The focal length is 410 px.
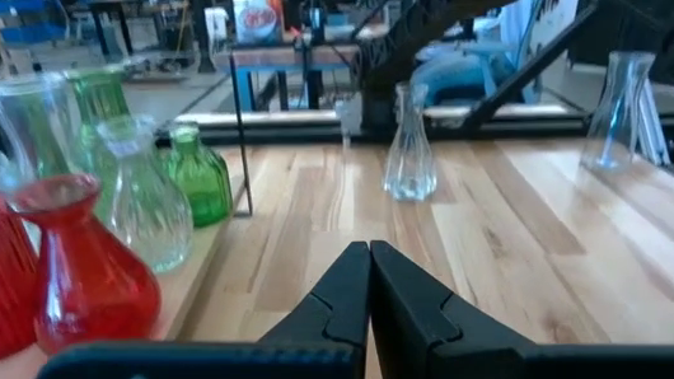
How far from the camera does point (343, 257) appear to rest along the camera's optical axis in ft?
0.309

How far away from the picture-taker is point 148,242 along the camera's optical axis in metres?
0.298

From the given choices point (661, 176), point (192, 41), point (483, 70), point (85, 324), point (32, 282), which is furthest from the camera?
point (192, 41)

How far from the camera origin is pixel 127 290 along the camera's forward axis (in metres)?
0.238

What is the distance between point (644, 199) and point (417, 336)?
1.759ft

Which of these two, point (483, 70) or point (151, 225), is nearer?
point (151, 225)

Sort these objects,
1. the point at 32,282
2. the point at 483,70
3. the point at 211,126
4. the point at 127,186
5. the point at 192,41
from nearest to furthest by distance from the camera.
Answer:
the point at 32,282 → the point at 127,186 → the point at 211,126 → the point at 483,70 → the point at 192,41

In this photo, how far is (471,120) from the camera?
657 millimetres

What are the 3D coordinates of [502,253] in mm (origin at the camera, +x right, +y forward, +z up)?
(158, 393, -61)

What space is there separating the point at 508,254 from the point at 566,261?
0.051m

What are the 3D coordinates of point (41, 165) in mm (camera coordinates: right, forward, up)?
(-216, 298, 17)

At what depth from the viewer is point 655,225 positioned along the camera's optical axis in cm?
42.6

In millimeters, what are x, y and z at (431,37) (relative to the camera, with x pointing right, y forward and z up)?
(112, 486, 179)

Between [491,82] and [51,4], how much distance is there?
4.386 metres

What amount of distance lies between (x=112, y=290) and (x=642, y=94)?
27.32 inches

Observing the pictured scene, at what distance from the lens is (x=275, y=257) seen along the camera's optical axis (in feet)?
1.321

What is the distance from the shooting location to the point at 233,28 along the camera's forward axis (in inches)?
71.42

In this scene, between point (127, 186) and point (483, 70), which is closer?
point (127, 186)

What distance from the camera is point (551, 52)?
1.960 ft

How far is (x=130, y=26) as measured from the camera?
14.552 ft

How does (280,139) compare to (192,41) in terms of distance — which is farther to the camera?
(192,41)

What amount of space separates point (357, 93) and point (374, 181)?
0.712ft

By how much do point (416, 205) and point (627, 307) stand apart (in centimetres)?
22.4
